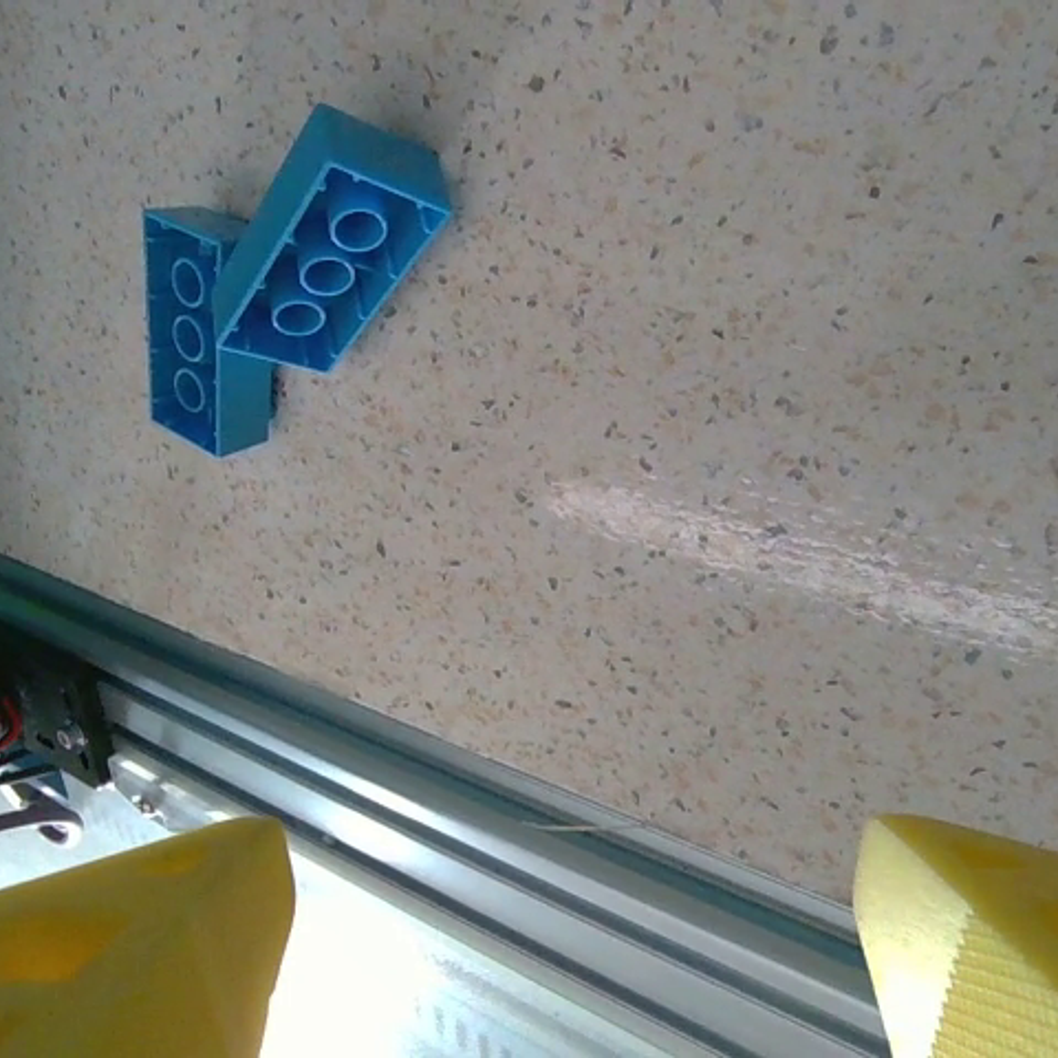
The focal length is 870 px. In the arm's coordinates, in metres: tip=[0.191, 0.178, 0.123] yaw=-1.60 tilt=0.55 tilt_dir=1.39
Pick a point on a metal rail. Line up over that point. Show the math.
Metal rail: pixel (739, 959)
Where the gripper would land: (849, 526)
Error right in the picture ≈ -0.017 m
Error up in the picture ≈ -0.139 m
Picture right, in the arm's axes = (cos(yaw), sin(yaw)) = (cos(-1.60), sin(-1.60)) = (-0.029, -1.000)
Picture up, in the arm's axes = (-sin(yaw), cos(yaw)) = (1.000, -0.029)
Move = error right * picture right + error up * picture up = -0.017 * (-0.029, -1.000) + (-0.139) * (1.000, -0.029) = (-0.139, 0.021) m
Goal = tip + move = (0.191, 0.178) + (-0.139, 0.021) = (0.052, 0.199) m
Length of the move = sqrt((-0.139)^2 + 0.021^2) = 0.141 m
Lined up before moving (within 0.02 m)? 0.141 >= 0.02, so no
